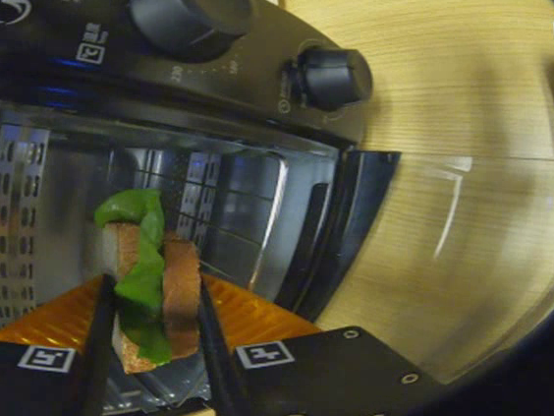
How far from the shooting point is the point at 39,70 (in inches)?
2.48

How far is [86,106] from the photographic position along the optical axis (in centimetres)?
8.2

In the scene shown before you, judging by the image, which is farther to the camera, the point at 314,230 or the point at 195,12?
the point at 314,230

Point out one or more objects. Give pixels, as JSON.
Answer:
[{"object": "wooden table", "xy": [396, 0]}, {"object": "sandwich", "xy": [150, 285]}, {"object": "toaster oven", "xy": [101, 128]}]

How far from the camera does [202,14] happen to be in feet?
0.25

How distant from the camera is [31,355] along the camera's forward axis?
0.06 meters

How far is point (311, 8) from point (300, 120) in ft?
0.46

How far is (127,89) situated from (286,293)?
0.15m

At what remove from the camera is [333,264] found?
178 millimetres

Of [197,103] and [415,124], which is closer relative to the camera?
[197,103]

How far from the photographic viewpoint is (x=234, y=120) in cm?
11.7

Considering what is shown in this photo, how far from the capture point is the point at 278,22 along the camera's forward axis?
0.12m

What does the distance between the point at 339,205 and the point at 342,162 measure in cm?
2.5

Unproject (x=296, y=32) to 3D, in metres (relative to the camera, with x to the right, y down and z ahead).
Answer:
(0.016, -0.087, 0.127)

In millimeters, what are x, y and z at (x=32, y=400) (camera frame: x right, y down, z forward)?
(-43, 51, 42)

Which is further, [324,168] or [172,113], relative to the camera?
[324,168]

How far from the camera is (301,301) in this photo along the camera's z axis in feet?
0.61

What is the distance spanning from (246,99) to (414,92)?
104 mm
